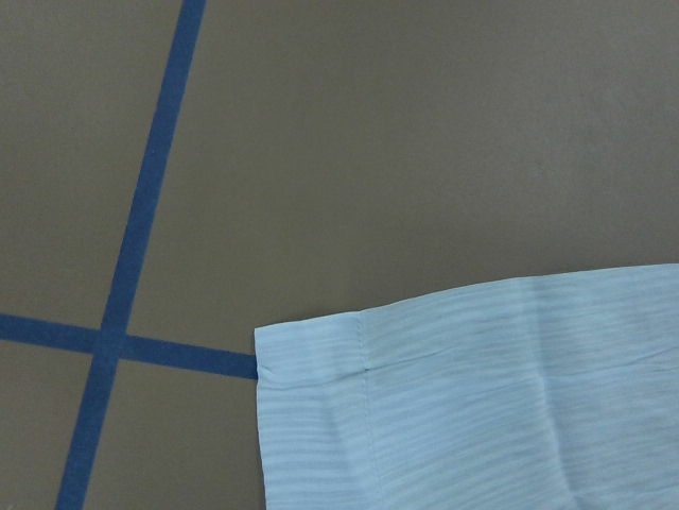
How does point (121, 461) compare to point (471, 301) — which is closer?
point (121, 461)

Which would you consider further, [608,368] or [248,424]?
[608,368]

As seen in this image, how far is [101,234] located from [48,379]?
6.1 centimetres

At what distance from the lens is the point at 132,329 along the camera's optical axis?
0.201 meters

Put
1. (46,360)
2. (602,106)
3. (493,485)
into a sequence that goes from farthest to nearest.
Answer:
1. (602,106)
2. (493,485)
3. (46,360)

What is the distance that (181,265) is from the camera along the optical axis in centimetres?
20.8

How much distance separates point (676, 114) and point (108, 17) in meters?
0.293

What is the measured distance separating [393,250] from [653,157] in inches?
6.13

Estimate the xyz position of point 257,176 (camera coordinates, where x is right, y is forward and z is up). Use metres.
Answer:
(-0.037, 0.220, 0.036)

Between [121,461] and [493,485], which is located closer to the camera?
[121,461]

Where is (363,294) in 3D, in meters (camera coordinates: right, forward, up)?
(0.010, 0.222, -0.017)

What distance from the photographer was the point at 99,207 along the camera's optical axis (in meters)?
0.205

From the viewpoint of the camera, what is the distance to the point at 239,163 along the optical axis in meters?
0.219

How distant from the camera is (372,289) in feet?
0.732

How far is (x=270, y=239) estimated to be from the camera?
0.217m

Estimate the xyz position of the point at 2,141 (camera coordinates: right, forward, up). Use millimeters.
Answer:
(-138, 201, 48)

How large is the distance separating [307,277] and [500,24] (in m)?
0.167

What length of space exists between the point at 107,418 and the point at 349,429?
98 millimetres

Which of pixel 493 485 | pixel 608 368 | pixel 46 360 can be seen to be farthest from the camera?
pixel 608 368

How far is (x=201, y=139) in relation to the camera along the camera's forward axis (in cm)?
21.7

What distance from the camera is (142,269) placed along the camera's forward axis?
20.5 centimetres

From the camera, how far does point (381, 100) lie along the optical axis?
0.236 metres

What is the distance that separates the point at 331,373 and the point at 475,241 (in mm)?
93
